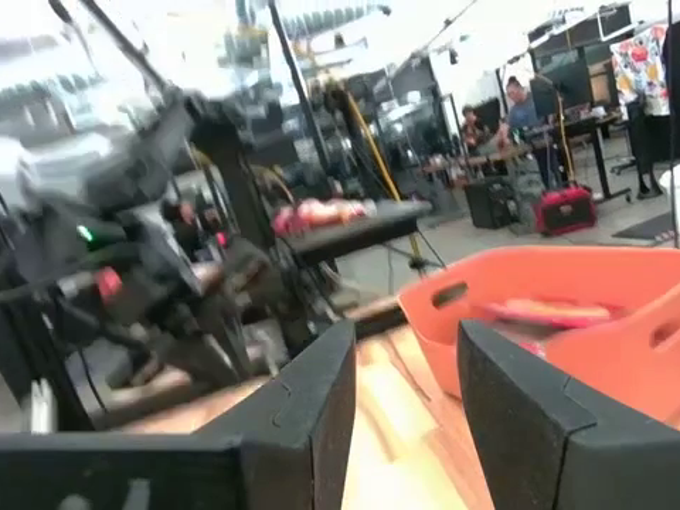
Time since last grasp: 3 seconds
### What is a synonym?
A synonym is a word that means the same or nearly the same as another word.

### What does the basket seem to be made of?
Plastic

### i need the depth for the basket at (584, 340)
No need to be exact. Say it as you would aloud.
Thirty-one centimetres

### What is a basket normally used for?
Holding and carrying things

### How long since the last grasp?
3 seconds

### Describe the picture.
A tilted view past two dark gripper fingers shows an orange basket on a table, blurry robotic equipment to the left, and people at desks in the background of a workshop.

